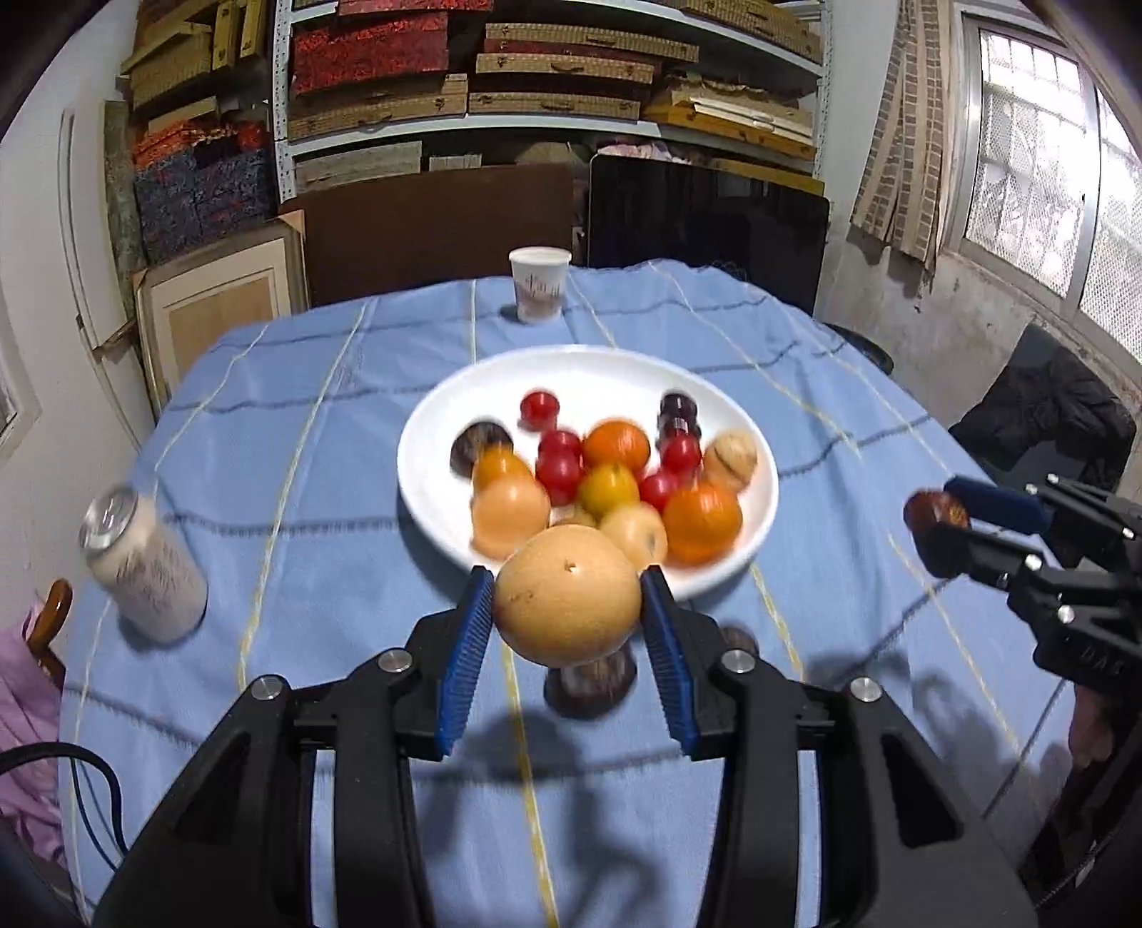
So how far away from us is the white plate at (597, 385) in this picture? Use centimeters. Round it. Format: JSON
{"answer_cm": 38}

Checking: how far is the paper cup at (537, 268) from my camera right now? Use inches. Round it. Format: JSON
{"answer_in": 18}

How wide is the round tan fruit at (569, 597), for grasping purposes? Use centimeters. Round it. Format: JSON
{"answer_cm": 4}

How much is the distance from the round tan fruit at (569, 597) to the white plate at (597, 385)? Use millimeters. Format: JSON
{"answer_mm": 296}

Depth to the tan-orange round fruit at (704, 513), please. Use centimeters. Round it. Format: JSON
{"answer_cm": 22}

